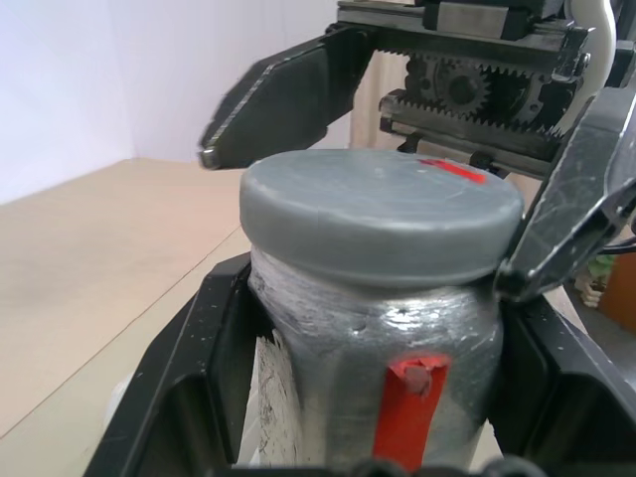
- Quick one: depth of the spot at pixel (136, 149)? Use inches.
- 30.7in
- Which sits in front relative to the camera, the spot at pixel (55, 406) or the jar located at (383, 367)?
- the jar located at (383, 367)
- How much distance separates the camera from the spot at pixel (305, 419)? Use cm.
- 7.4cm
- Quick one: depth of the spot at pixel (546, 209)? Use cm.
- 6.4cm
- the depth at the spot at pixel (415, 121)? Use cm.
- 13.4cm
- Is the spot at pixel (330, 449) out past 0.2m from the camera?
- no
